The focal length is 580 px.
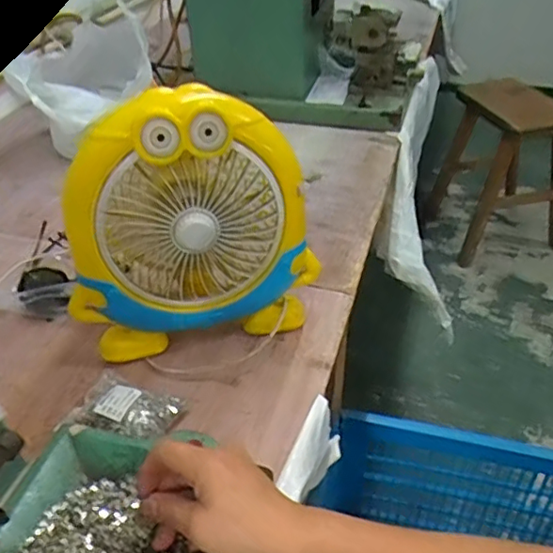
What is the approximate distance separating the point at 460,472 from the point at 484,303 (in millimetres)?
997

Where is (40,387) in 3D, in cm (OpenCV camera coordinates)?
(-25.2, 11.9, 62.6)

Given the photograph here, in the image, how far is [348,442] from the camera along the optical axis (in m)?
1.04

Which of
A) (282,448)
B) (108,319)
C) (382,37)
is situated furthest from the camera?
(382,37)

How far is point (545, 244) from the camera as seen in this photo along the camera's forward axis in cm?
214.9

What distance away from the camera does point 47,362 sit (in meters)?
0.65

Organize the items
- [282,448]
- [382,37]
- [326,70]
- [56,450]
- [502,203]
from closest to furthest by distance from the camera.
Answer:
[56,450], [282,448], [382,37], [326,70], [502,203]

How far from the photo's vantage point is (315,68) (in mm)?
1138

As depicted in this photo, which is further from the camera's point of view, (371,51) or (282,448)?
(371,51)

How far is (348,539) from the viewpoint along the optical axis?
0.37 m

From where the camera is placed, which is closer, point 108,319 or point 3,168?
point 108,319

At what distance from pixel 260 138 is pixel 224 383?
10.24 inches

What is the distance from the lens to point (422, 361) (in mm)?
1603

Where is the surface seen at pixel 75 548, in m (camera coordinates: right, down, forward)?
(-0.144, 0.195, 0.418)

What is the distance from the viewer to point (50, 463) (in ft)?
1.54

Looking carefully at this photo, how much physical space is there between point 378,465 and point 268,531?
73.7cm

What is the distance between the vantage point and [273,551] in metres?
0.37

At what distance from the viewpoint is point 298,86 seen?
3.662 feet

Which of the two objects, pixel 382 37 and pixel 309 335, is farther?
pixel 382 37

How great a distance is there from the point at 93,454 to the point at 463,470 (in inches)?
29.11

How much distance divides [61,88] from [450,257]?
1.53 meters

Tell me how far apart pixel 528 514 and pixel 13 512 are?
0.93 meters

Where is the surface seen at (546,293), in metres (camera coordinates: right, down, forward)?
(0.887, 0.057, 1.917)
